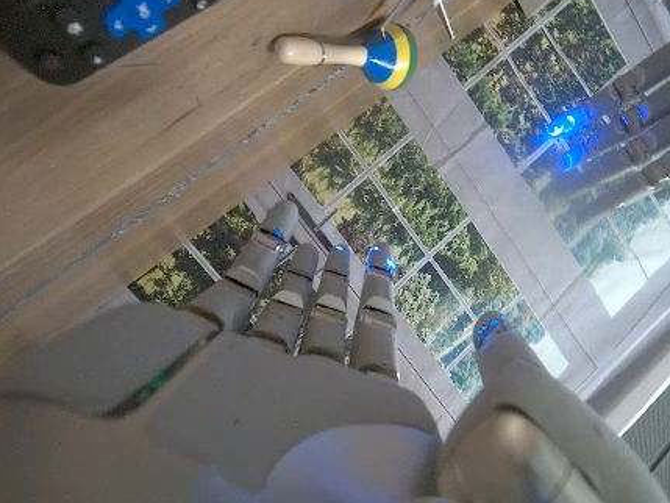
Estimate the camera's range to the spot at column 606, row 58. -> 745 mm.
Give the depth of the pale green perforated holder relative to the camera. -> Pale green perforated holder not found.
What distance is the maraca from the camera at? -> 305 mm.
